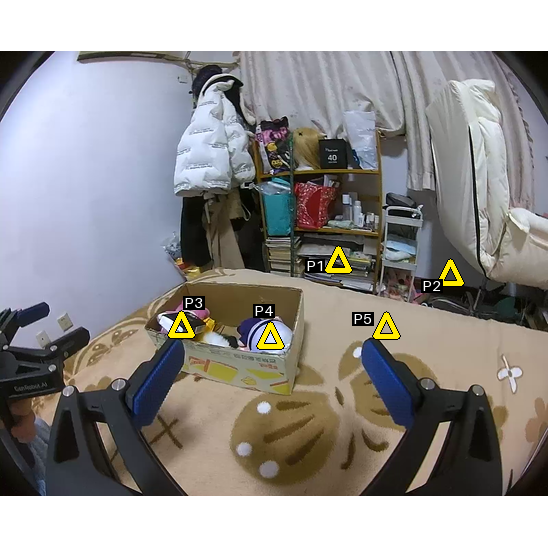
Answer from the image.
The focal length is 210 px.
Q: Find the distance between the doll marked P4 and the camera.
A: Around 28.3 centimetres.
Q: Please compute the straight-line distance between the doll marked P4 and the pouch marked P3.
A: Around 13.0 centimetres.
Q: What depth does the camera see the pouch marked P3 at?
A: Around 28.2 centimetres.
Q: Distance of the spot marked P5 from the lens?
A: Around 40.8 centimetres.
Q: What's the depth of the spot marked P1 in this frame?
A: Around 117.3 centimetres.
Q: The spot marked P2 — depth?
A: Around 103.1 centimetres.
